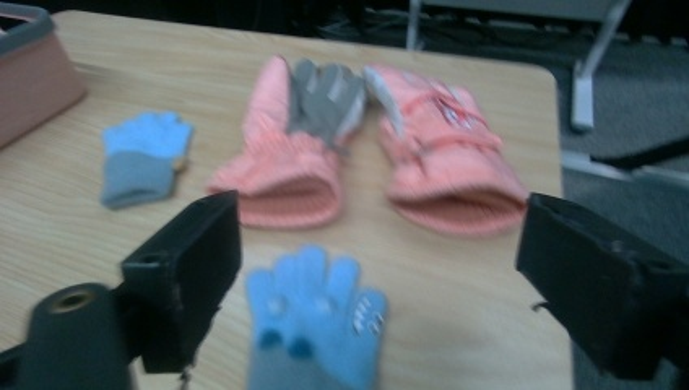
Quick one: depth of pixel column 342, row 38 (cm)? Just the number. 184.7
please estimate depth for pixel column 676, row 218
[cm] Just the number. 99.5
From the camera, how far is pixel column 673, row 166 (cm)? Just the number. 111.9
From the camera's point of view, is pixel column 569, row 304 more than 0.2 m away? Nope.
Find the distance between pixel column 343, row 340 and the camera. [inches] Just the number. 7.8
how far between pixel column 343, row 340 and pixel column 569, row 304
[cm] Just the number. 14.4
